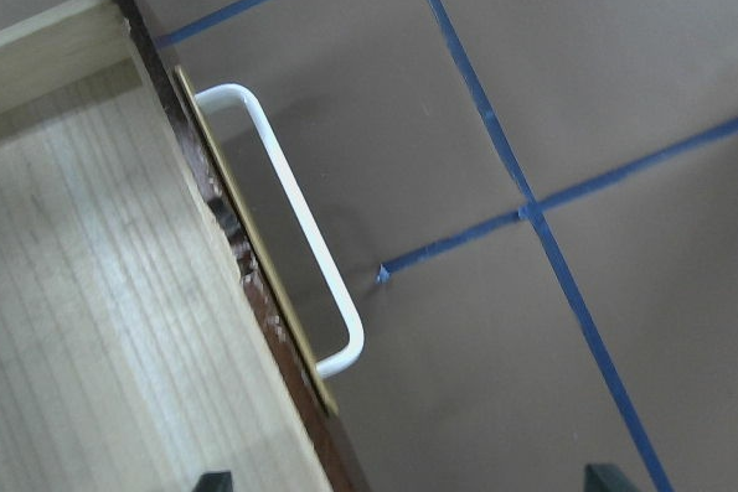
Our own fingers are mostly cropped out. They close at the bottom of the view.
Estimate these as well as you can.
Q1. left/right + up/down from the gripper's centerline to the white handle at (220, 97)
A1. Pointing the fingers straight at the white handle at (220, 97) calls for a shift of 8.9 cm to the left and 13.6 cm up.

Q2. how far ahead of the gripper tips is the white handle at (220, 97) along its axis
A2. In the gripper's forward direction, the gap from the tips to the white handle at (220, 97) measures 16.9 cm.

